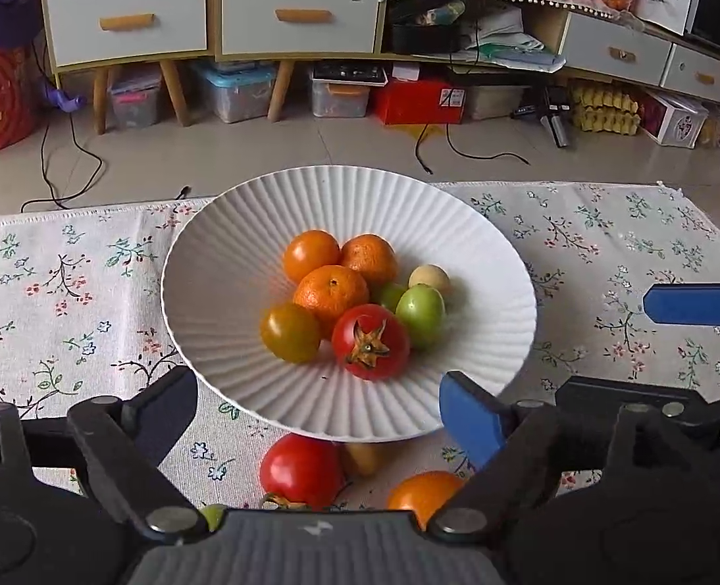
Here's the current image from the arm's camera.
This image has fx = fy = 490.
Between the point at (489, 133) and the point at (27, 347), the one that lies farther from the camera is the point at (489, 133).
The point at (384, 424) lies at roughly 21cm from the camera.
Of the point at (593, 141) and the point at (705, 351), the more remote from the camera is the point at (593, 141).
Looking through the camera, the point at (698, 435) is about 10cm away.
